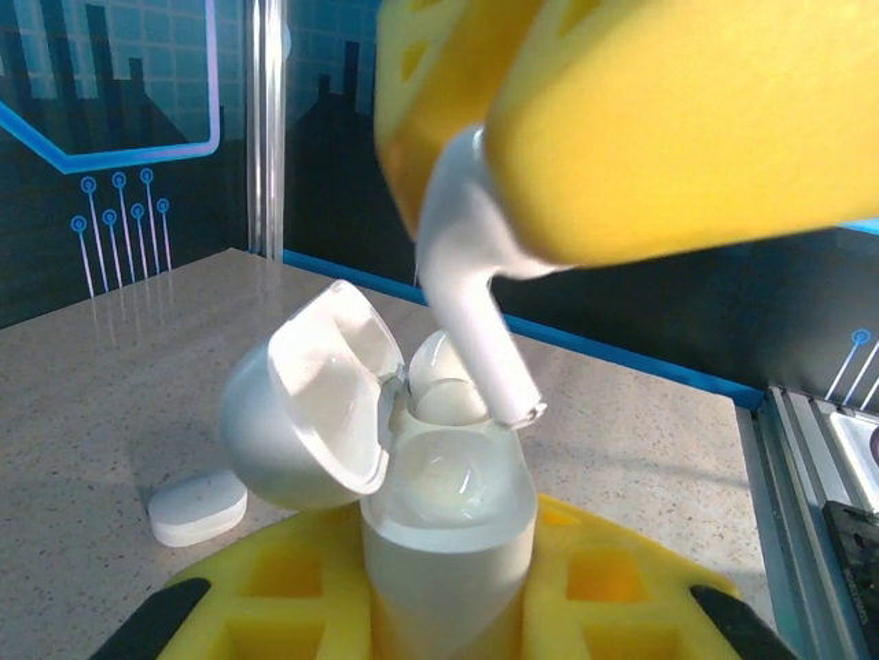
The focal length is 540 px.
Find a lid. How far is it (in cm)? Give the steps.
Location: (331, 395)
Opposite edges: (265, 345), (382, 480)
Apparent size = √((382 - 265)² + (480 - 345)²) = 179 px
Actual size ≈ 2.0 cm
Depth = focal length · actual size / apparent size = 540 · 2.0 / 179 = 6.0 cm
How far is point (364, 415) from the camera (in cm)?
7.0
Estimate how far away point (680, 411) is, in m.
0.556
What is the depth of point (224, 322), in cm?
59.7
